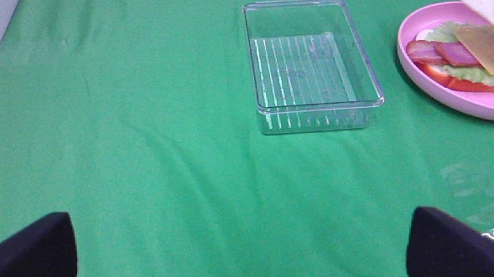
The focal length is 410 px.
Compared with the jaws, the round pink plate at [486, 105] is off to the right.
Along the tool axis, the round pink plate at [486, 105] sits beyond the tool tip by 0.322m.
